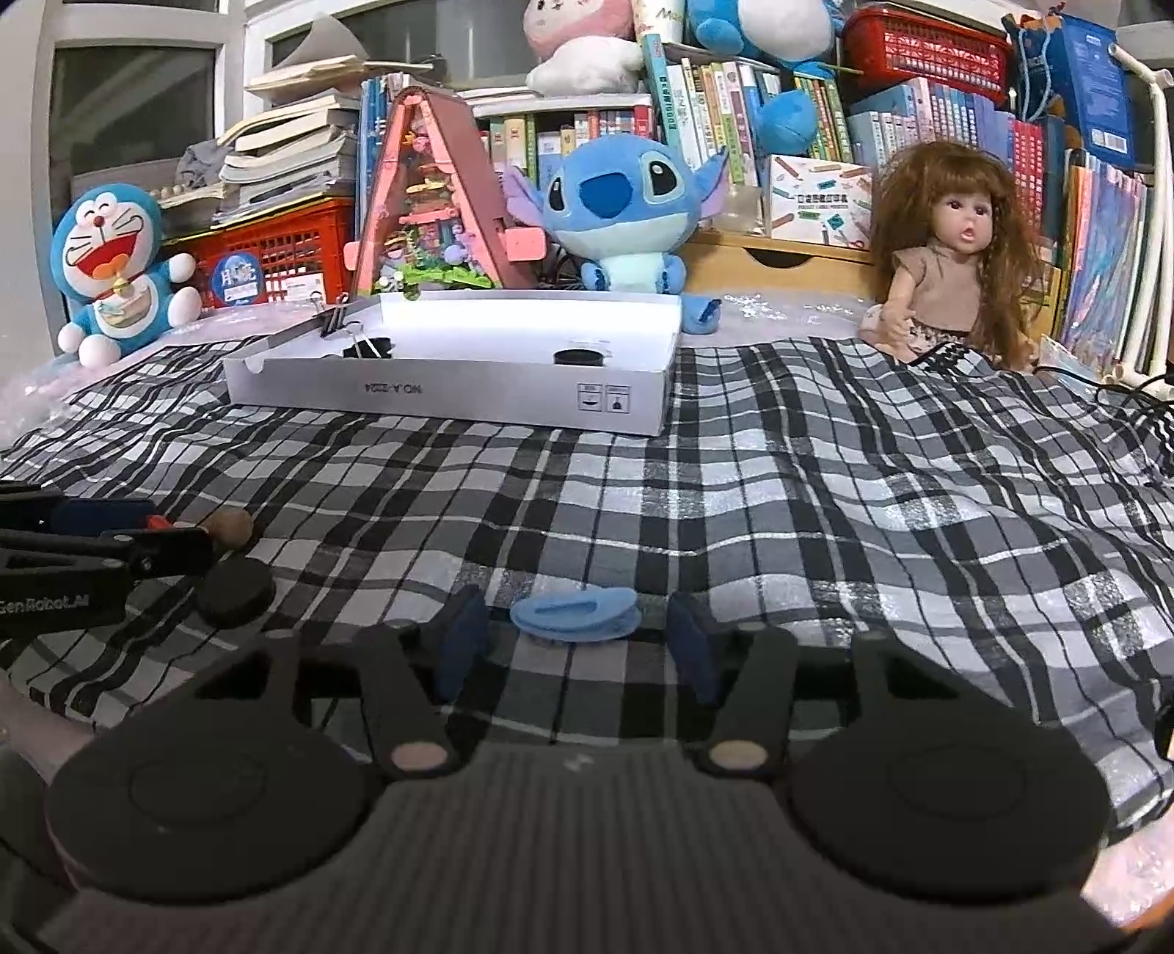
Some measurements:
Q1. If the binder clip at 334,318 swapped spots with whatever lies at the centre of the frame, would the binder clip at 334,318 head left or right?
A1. Right

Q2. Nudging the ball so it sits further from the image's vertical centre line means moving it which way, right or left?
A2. Left

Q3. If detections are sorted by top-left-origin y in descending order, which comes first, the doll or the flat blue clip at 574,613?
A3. The flat blue clip

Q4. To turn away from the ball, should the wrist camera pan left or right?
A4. Right

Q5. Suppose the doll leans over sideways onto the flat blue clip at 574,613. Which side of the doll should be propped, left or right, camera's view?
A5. Left

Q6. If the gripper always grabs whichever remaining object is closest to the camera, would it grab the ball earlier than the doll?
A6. Yes

